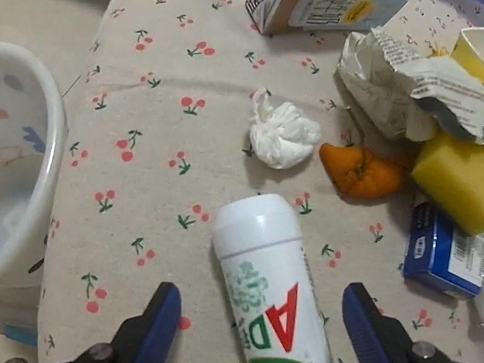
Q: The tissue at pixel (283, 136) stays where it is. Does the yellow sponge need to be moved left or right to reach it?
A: left
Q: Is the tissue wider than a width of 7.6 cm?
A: Nope.
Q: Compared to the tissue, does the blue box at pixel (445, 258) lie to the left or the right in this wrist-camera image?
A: right
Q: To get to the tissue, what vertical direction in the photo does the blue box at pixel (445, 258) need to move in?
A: up
